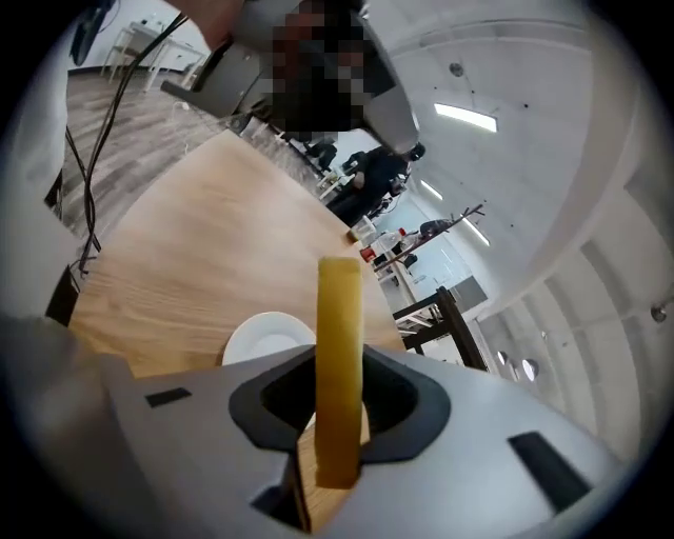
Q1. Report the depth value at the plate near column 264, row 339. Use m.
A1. about 0.19 m

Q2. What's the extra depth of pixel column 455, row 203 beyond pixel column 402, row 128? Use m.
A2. about 4.41 m

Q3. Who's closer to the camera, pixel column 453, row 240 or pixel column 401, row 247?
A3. pixel column 401, row 247

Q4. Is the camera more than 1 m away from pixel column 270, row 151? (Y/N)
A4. Y

